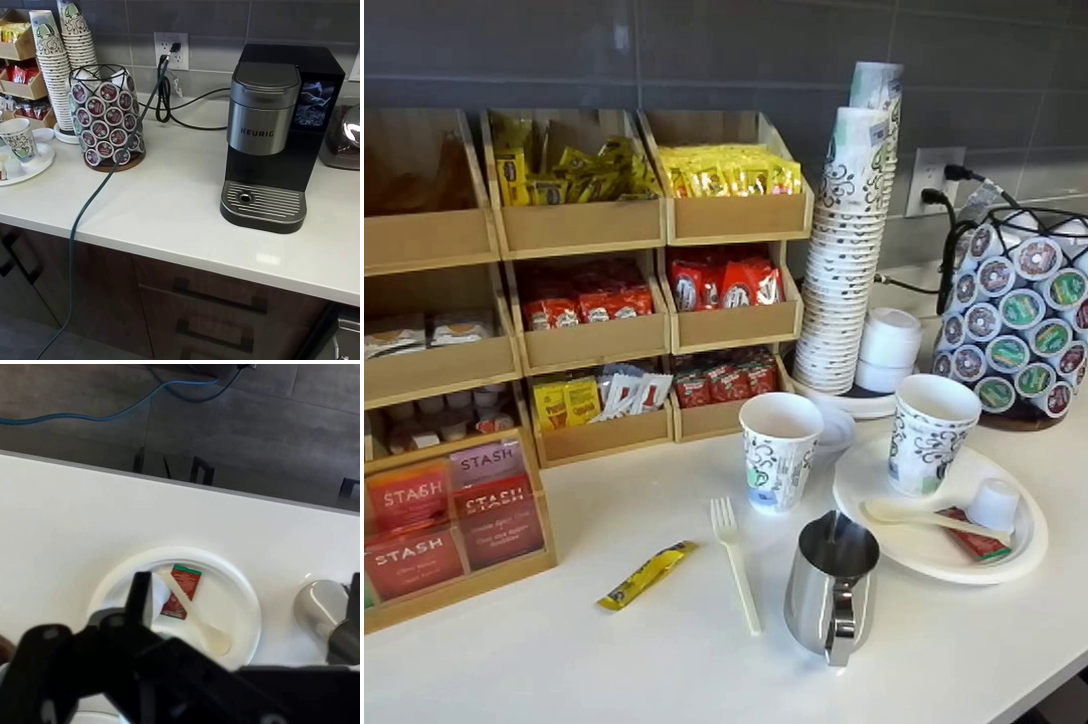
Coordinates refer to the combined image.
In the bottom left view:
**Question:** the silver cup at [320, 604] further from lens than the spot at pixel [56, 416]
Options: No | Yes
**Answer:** No

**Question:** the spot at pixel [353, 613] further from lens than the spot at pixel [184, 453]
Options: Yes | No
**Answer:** No

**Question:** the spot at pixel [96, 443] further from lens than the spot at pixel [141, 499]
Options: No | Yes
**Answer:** Yes

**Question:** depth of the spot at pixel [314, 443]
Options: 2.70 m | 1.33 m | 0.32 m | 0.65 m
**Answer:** 1.33 m

